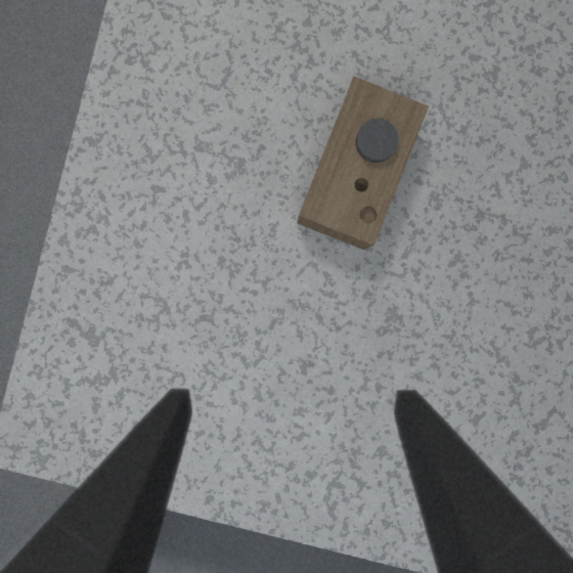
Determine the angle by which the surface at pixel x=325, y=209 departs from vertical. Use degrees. 90
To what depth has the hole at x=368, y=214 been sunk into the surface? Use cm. 0.7
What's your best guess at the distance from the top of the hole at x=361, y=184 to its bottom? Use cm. 1.5
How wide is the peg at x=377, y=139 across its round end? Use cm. 3.4
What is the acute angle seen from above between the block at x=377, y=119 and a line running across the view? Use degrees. 69
